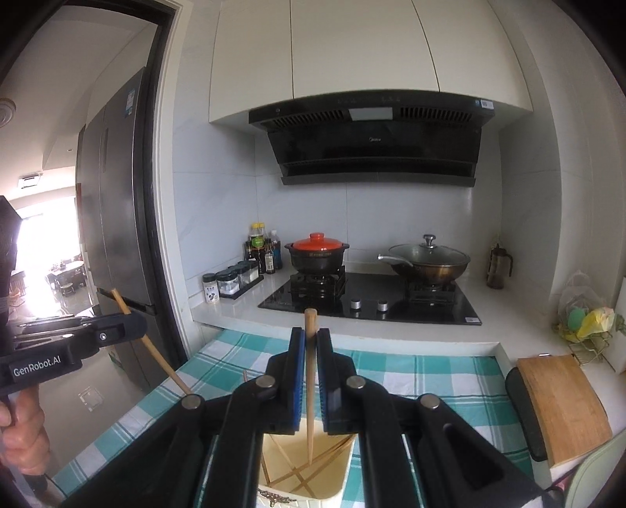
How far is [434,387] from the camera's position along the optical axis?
470 millimetres

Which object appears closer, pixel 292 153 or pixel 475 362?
pixel 475 362

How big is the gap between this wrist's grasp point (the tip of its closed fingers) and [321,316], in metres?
0.637

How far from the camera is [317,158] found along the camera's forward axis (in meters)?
0.959

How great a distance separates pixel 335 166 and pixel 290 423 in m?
1.062

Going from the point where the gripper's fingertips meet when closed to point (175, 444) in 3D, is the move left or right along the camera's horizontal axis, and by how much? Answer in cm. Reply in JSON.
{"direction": "left", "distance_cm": 4.2}

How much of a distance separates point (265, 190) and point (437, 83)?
981 mm

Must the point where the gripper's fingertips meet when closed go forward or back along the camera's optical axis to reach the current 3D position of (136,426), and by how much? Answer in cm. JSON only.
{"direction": "forward", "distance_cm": 22.1}

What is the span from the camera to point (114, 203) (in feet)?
2.576

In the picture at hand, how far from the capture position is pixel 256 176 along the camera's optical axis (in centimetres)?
121.8

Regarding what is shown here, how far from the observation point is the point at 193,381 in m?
0.537

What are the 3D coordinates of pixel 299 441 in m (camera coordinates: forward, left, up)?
(0.297, 0.014, -0.259)

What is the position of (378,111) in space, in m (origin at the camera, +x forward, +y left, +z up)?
(0.693, -0.245, 0.563)

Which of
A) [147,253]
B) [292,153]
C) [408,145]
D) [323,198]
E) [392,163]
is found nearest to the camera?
[147,253]

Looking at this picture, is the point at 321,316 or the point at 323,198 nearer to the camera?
the point at 321,316

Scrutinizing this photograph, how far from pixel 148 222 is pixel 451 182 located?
3.929 ft

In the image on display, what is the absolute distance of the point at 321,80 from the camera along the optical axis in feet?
2.075

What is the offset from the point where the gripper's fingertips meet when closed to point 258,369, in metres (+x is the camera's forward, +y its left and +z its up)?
(0.466, 0.135, -0.229)

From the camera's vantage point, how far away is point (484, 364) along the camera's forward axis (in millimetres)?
495

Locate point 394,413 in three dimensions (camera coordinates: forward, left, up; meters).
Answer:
(0.063, -0.027, -0.046)

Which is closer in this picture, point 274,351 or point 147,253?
point 274,351

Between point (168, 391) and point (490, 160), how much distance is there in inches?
60.09

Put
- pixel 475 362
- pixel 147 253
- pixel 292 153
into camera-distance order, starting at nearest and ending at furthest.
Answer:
pixel 475 362
pixel 147 253
pixel 292 153

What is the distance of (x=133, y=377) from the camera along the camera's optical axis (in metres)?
1.271

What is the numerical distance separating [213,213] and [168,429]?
988mm

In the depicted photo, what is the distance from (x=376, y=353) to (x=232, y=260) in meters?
0.763

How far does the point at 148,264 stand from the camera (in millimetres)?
757
